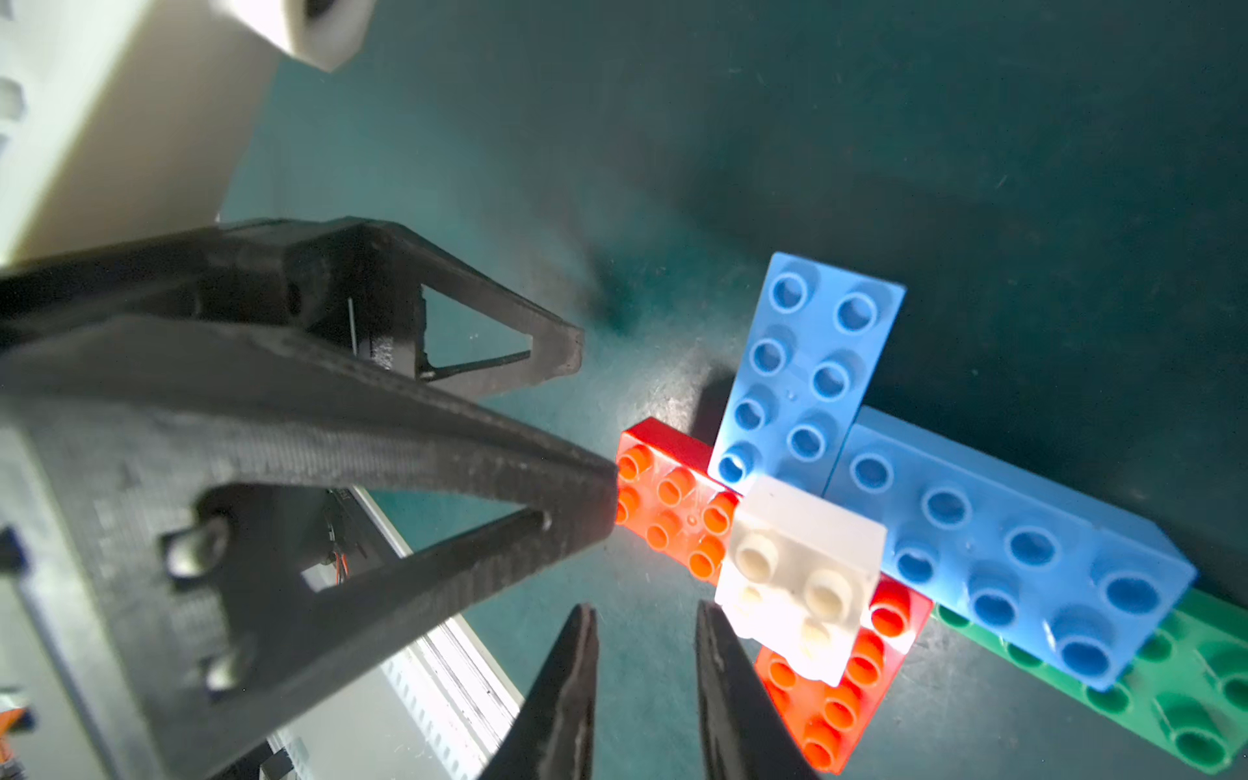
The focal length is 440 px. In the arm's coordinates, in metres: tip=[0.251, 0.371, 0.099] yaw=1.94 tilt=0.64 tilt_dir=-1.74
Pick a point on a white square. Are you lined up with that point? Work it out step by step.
White square: at (797, 574)
Where the gripper would land, going straight down: (711, 544)
Error right in the picture: about 0.029 m
Error up in the picture: about 0.011 m (measured in the arm's xy plane; from this camera angle, the point appears below the landing spot)
Picture right, in the arm's axes = (cos(yaw), sin(yaw)) = (cos(1.94), sin(1.94)) = (-0.361, 0.933)
Picture up, in the arm's axes = (-sin(yaw), cos(yaw)) = (-0.933, -0.361)
Move = error right * picture right + error up * picture up = 0.029 * (-0.361, 0.933) + 0.011 * (-0.933, -0.361) = (-0.021, 0.023) m
Target = tip + move = (0.251, 0.371) + (-0.021, 0.023) = (0.230, 0.394) m
Length of the move = sqrt((-0.021)^2 + 0.023^2) = 0.031 m
Lined up (within 0.02 m)? 0.031 >= 0.02, so no
